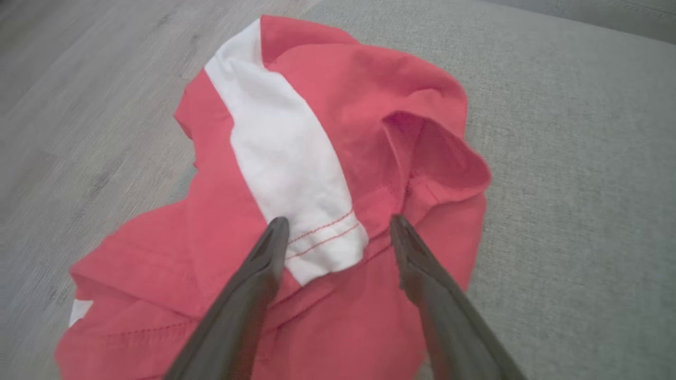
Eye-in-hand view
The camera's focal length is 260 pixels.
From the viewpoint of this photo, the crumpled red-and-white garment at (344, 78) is 0.108 metres away.
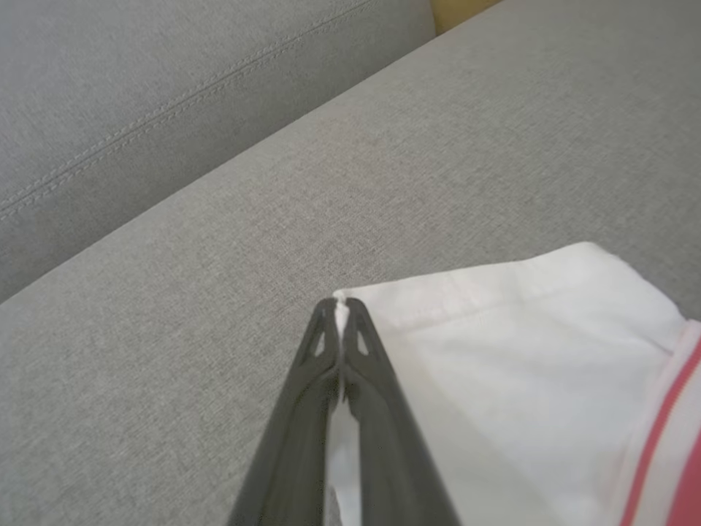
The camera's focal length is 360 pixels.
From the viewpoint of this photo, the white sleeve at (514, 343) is 0.124 metres away.
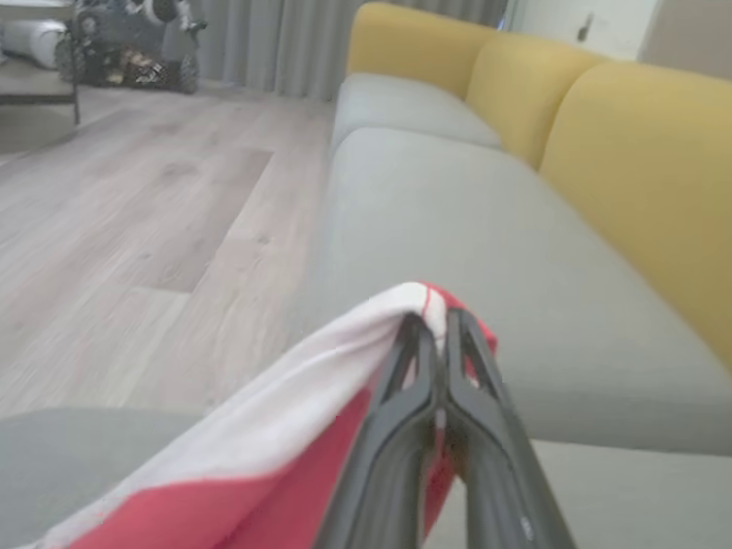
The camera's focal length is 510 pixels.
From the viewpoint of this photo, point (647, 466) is 0.400 metres away.
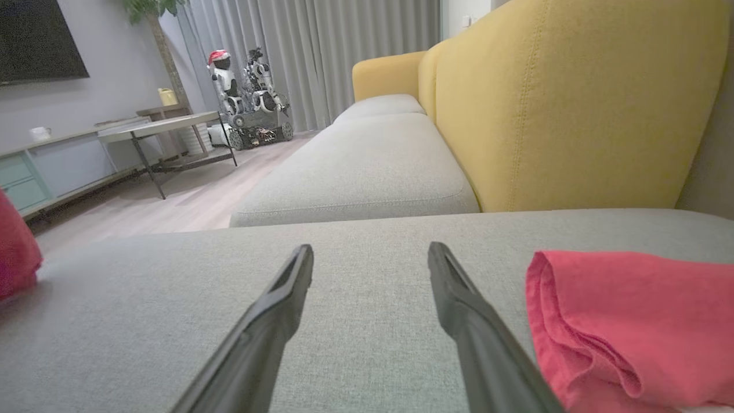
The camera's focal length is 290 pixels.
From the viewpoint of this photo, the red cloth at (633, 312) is 0.173 metres away.
